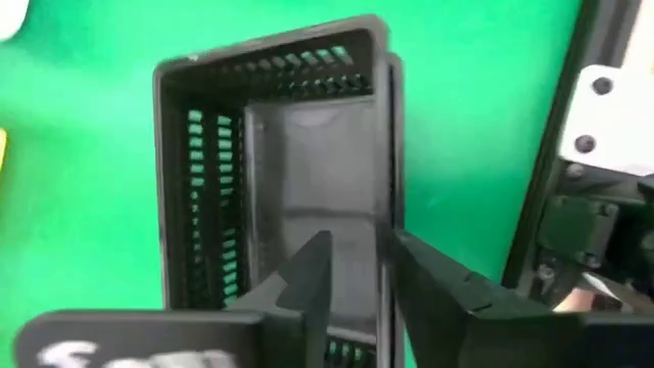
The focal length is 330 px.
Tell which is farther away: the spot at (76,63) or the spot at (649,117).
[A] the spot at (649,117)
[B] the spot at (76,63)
[B] the spot at (76,63)
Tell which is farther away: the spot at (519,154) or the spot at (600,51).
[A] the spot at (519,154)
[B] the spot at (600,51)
[A] the spot at (519,154)
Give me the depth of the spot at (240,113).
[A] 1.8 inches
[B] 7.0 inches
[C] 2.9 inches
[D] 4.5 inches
[B] 7.0 inches
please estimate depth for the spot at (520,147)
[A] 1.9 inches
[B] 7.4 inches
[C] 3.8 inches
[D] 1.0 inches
[B] 7.4 inches
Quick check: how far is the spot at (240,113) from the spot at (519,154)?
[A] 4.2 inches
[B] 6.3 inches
[B] 6.3 inches
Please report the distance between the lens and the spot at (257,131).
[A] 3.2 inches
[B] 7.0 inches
[B] 7.0 inches
